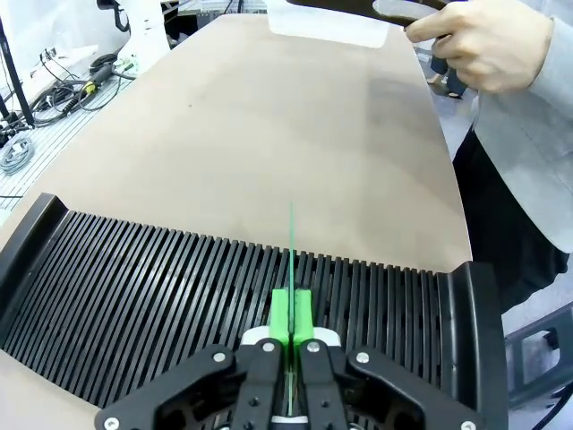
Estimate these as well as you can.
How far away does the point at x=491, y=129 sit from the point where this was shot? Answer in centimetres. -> 39.1
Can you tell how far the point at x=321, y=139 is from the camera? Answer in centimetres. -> 42.9
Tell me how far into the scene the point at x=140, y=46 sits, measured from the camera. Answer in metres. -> 0.820
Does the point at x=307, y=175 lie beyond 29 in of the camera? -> no
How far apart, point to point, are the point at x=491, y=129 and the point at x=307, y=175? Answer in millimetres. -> 289
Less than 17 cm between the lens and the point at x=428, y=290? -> no
